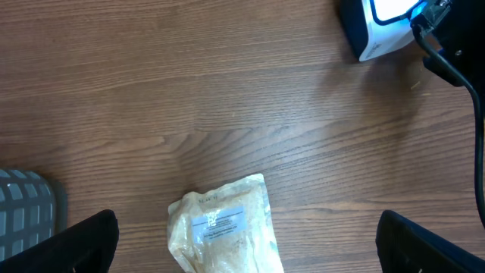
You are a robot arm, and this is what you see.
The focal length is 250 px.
| the bag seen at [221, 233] lateral side relative to the gripper | left |
| forward reach from fingertips to the bag | 17 centimeters |
| Hand cam up/down from the tool axis for the bag | down |
